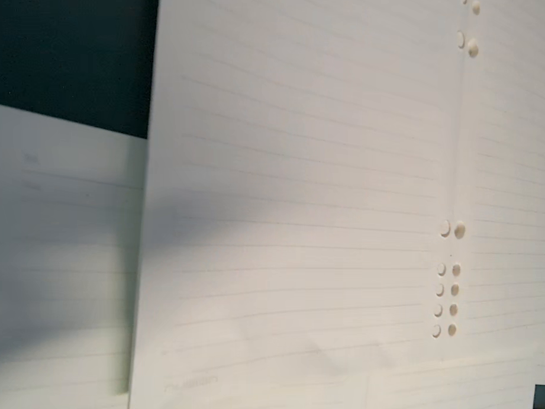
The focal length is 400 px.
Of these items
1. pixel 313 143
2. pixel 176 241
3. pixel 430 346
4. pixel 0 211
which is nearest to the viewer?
pixel 0 211

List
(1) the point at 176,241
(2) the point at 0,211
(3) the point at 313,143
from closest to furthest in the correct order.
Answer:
(2) the point at 0,211 < (1) the point at 176,241 < (3) the point at 313,143

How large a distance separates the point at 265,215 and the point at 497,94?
0.152 m

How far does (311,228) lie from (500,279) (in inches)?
5.40

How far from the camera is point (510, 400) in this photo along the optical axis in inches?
9.44

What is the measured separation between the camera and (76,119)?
12.0 centimetres

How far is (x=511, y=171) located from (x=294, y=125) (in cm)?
14.7

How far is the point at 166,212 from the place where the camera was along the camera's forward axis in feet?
0.434

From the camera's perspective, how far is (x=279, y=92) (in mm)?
148

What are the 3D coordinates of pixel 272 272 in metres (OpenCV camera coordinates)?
(0.001, 0.024, 0.152)

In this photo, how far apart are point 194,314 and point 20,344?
0.049 m

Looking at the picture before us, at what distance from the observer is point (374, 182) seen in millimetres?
173

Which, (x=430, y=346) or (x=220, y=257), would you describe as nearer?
(x=220, y=257)

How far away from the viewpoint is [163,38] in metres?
0.127

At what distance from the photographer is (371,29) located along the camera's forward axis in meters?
0.166

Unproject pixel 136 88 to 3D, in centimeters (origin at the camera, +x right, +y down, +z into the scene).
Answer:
(-4.2, -3.4, 12.7)

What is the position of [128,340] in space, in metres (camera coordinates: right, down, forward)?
(-0.045, 0.041, 0.131)

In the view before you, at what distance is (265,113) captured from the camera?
14.6 cm

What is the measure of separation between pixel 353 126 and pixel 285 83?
3.5 centimetres

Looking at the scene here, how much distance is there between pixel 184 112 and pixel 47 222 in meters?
0.050

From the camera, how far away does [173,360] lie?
13.8cm

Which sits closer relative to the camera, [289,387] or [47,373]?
[47,373]

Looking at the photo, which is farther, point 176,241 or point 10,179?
point 176,241
